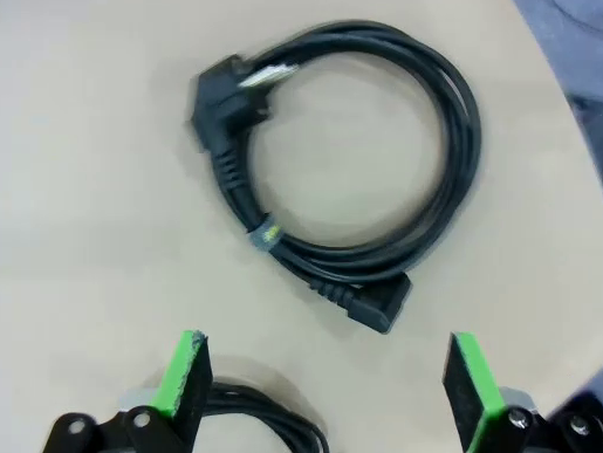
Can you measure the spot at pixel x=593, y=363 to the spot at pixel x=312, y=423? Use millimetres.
253 mm.

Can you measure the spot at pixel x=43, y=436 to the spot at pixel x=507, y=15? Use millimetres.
450 mm.

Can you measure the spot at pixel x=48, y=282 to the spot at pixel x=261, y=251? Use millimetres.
142 mm.

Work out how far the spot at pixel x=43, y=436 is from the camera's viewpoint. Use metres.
0.261 m.

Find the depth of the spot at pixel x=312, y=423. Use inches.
10.9 in.

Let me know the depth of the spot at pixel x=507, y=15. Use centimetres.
22.3 cm.

